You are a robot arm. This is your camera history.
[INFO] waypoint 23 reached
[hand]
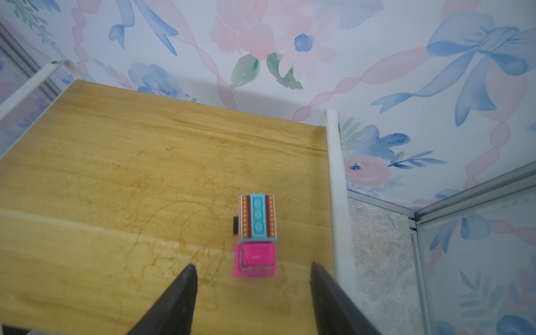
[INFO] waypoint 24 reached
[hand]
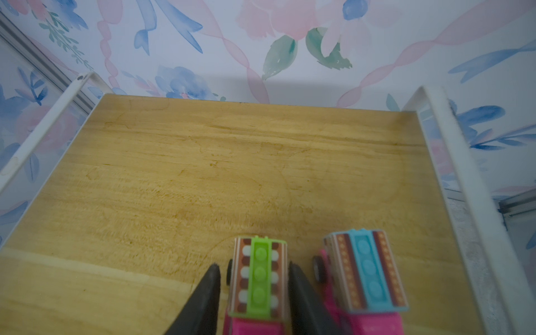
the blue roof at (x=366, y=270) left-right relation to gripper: right
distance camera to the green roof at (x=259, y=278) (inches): 3
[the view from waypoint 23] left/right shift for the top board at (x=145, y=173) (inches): left: 4
